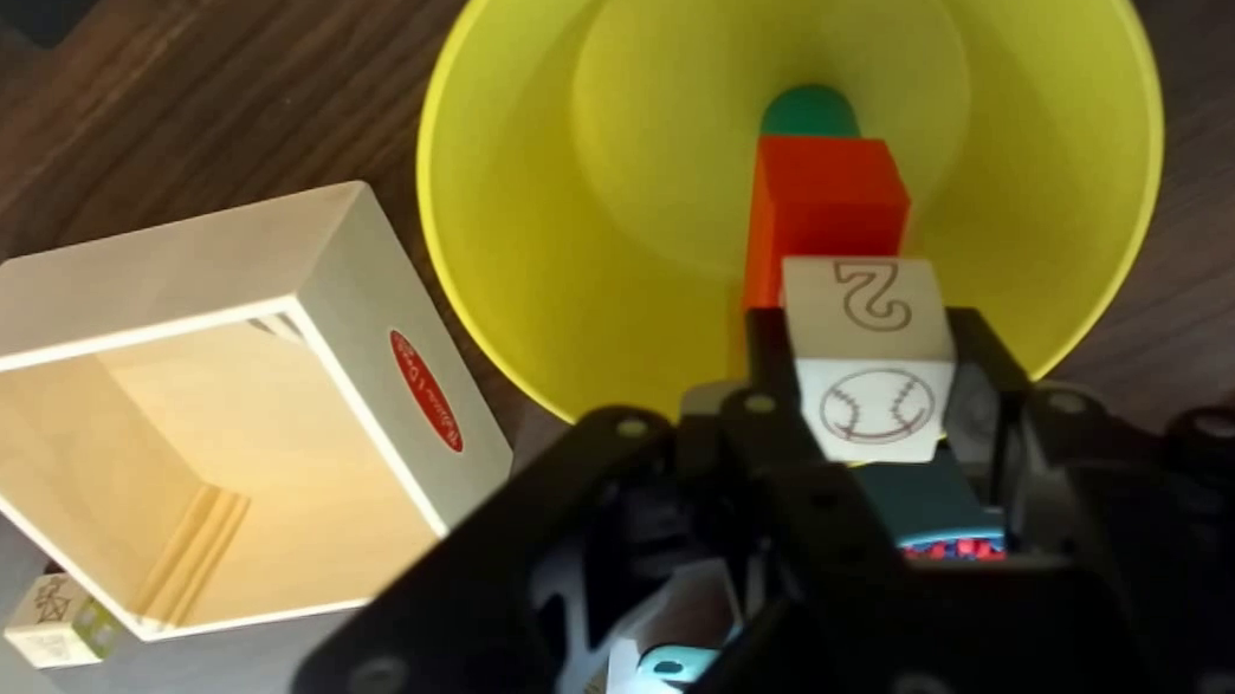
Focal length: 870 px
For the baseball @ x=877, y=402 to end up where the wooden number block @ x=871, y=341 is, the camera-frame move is 0.1 cm left, 1.1 cm up and 0.2 cm back.
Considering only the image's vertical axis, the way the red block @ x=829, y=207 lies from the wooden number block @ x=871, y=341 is up.
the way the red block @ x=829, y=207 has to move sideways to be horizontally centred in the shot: left.
